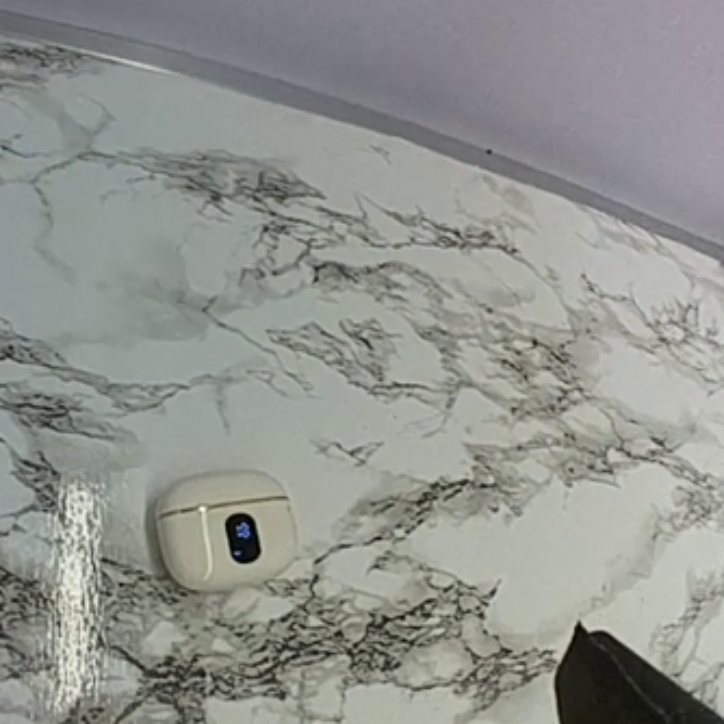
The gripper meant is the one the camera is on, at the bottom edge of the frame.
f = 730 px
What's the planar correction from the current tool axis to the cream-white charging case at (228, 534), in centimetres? Left: 1.1 centimetres; down: 9.4 centimetres
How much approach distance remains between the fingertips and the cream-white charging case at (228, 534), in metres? 0.138 metres
